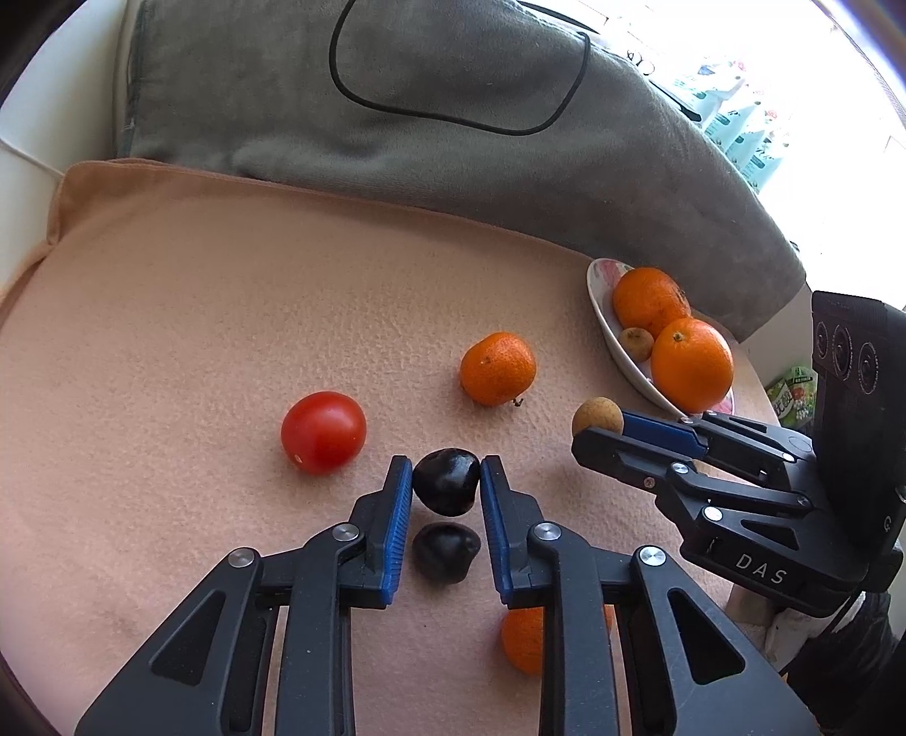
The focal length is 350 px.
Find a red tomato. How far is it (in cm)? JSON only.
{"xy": [323, 432], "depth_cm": 11.5}
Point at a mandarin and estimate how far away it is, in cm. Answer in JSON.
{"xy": [497, 368], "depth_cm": 15.2}
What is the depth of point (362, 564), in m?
0.07
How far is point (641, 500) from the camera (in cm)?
17.2
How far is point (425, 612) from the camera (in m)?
0.11
